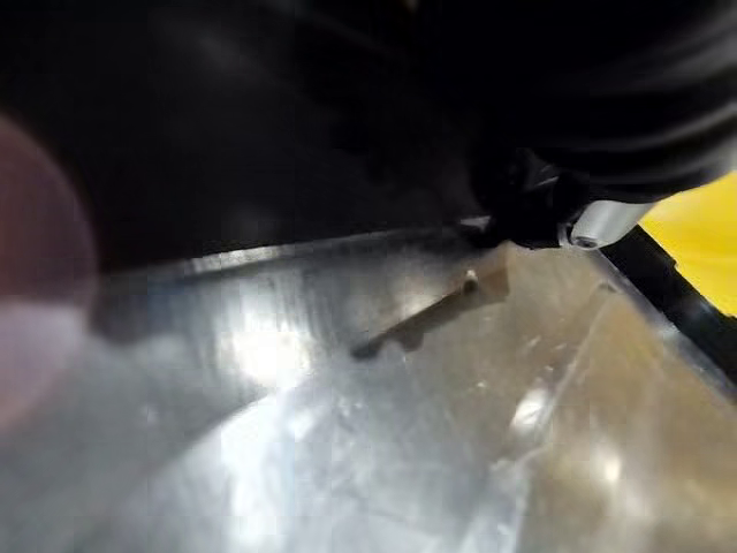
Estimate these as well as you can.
From where the camera is, is pixel (217, 363) the more distant one compared to pixel (418, 206)? Write 1 for yes and 0 for no.
Answer:
0
What's the depth to pixel (481, 362)? Answer in centimeters. Digits only.
Answer:
10.5
I want to know how far pixel (397, 99) is from the camera. Answer in centimeters. Digits only.
Answer:
8.3
Not the pixel distance, the real one: how far is pixel (397, 99) from pixel (481, 362)? Answer in centimeters. Digits only.
Answer:
7.3
Camera-to-pixel (521, 172) range? Answer in centimeters. Digits only.
Answer:
10.5
What depth would a depth sensor at the camera report for pixel (279, 302)? Answer in centimeters. Digits only.
Answer:
7.2
For this image, determine the depth of pixel (192, 278). Answer in centimeters. Digits only.
Answer:
6.4
